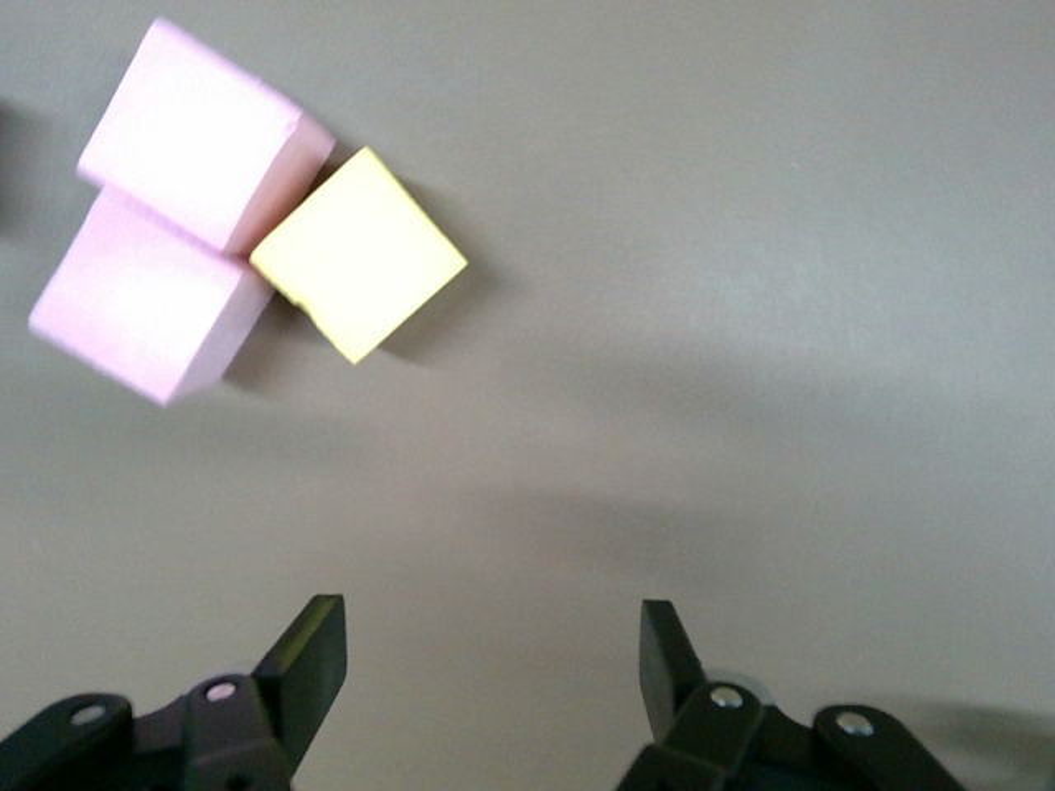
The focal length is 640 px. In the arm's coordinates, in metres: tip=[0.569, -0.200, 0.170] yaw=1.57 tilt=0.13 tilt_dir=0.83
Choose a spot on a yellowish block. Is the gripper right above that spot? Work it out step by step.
Yellowish block: pixel (356, 254)
Spot straight below the gripper: (481, 464)
Gap right in the image ≈ -0.046 m
Gap up in the image ≈ 0.105 m
Image right, in the arm's axes = (cos(yaw), sin(yaw)) = (cos(1.57), sin(1.57)) = (0.001, 1.000)
Image up, in the arm's axes = (-sin(yaw), cos(yaw)) = (-1.000, 0.001)
Move = gap right × image right + gap up × image up = -0.046 × (0.001, 1.000) + 0.105 × (-1.000, 0.001) = (-0.105, -0.046) m
Target = tip + move = (0.569, -0.200) + (-0.105, -0.046) = (0.464, -0.246) m
Distance to move = √((-0.105)² + (-0.046)²) = 0.115 m
Lined up (within 0.02 m)? 0.115 ≥ 0.02, so no
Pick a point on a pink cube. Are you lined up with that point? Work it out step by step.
Pink cube: pixel (195, 139)
Spot straight below the gripper: (481, 464)
Gap right in the image ≈ -0.104 m
Gap up in the image ≈ 0.149 m
Image right, in the arm's axes = (cos(yaw), sin(yaw)) = (cos(1.57), sin(1.57)) = (0.001, 1.000)
Image up, in the arm's axes = (-sin(yaw), cos(yaw)) = (-1.000, 0.001)
Move = gap right × image right + gap up × image up = -0.104 × (0.001, 1.000) + 0.149 × (-1.000, 0.001) = (-0.149, -0.104) m
Target = tip + move = (0.569, -0.200) + (-0.149, -0.104) = (0.420, -0.304) m
Distance to move = √((-0.149)² + (-0.104)²) = 0.182 m
Lined up (within 0.02 m)? 0.182 ≥ 0.02, so no
